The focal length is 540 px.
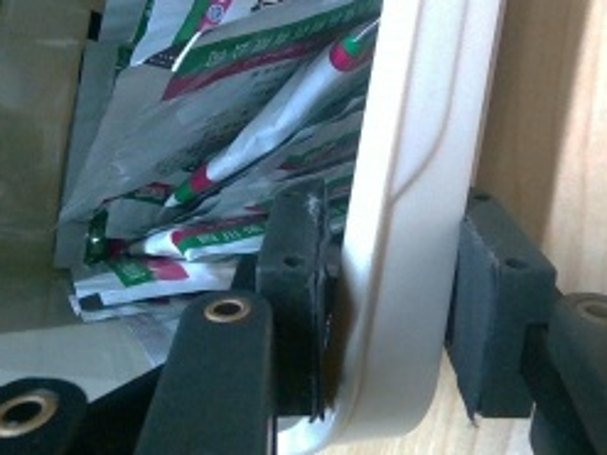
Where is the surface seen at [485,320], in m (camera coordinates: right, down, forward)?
(0.026, 0.013, 0.075)

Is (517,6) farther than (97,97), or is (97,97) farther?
(97,97)

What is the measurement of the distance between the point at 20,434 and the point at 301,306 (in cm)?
3.7

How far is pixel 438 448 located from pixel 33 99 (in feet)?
0.55

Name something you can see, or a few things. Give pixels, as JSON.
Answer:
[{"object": "sachets", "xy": [229, 102]}]

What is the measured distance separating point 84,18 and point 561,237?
0.16 metres

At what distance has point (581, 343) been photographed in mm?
63

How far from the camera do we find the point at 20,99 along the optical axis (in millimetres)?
179

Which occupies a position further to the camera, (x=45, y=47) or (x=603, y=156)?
(x=45, y=47)

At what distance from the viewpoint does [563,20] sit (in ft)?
0.40

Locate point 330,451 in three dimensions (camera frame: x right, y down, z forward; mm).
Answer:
(10, 79, 190)

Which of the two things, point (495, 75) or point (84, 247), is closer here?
point (495, 75)

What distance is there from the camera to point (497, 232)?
8.2 cm

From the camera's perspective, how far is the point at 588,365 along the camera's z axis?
0.06 metres

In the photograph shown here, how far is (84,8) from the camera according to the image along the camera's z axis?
0.18 m

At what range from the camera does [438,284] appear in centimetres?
8.7

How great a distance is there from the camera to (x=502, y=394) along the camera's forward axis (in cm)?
7.7
